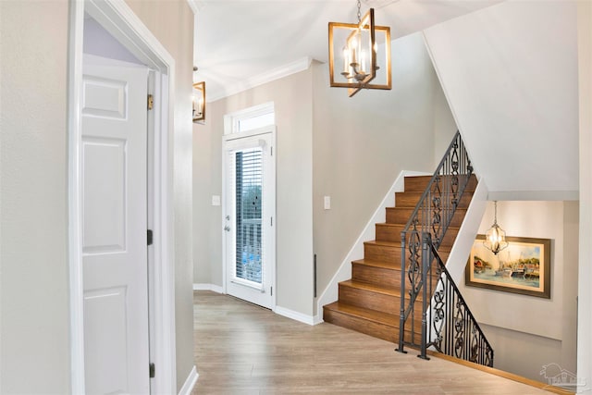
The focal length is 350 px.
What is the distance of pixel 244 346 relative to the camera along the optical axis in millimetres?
3170

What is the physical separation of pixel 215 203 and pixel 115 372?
3206 mm

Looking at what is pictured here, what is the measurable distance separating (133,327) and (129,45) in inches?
59.5

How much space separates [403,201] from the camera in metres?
4.76

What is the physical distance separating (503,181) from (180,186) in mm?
3563

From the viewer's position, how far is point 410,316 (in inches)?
135

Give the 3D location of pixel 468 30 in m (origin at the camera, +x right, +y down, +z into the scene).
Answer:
(1.44, -1.39, 2.92)

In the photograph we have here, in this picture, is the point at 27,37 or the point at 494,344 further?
the point at 494,344

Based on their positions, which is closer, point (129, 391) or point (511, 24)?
point (129, 391)

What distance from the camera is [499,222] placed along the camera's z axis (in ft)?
18.0

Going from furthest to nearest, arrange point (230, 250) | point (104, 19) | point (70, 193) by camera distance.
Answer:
1. point (230, 250)
2. point (104, 19)
3. point (70, 193)

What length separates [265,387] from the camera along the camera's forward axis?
2496 mm

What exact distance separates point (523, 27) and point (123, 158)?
2995 millimetres

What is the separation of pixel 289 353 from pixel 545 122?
3065mm

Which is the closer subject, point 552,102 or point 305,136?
point 552,102

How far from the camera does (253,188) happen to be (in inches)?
176

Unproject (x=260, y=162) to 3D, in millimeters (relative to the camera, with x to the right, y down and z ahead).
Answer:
(-445, -439, 4371)

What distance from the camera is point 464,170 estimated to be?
4527 mm

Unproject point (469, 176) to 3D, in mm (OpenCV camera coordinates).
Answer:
(2123, -260, 4285)

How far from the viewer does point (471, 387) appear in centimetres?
248

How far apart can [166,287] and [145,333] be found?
288mm

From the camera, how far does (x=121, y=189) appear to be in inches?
75.9

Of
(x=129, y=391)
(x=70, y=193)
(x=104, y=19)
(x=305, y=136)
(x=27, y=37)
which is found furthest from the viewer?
(x=305, y=136)
